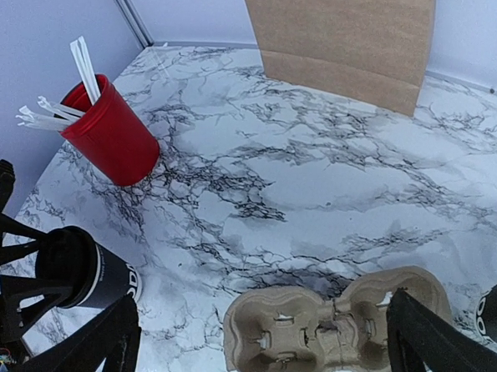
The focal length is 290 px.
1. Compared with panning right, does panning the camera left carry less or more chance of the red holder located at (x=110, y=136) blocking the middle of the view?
More
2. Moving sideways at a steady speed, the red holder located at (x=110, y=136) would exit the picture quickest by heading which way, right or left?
Left
